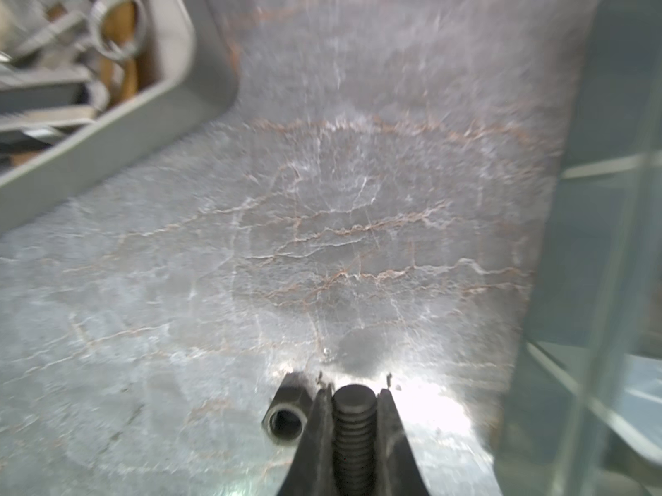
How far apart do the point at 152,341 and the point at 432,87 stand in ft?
0.553

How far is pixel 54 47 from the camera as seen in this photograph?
119 millimetres

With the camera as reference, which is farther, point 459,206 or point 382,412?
point 459,206

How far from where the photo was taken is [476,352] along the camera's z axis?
121 mm

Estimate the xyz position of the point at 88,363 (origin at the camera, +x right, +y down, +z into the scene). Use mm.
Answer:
(-120, 54, 150)

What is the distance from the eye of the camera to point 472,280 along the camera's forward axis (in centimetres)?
11.7

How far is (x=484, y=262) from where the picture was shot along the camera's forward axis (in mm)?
115

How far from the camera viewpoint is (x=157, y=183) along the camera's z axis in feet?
0.433

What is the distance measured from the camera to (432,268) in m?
0.119

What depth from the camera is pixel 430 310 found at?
0.122 meters

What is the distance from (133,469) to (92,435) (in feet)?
0.087

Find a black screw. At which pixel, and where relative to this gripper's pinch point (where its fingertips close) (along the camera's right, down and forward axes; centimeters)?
(354, 433), offset (-0.1, -0.1, -1.7)

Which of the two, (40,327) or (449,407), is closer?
(449,407)

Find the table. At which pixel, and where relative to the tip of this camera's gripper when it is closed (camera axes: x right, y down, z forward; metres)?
[163,322], offset (-0.087, -0.016, 0.047)

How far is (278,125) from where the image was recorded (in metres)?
0.121

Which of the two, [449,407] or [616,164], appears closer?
[616,164]

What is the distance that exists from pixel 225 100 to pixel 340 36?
0.174ft

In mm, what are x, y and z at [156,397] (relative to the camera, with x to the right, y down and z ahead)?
(-86, 70, 148)

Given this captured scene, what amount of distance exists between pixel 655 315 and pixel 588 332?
0.225ft
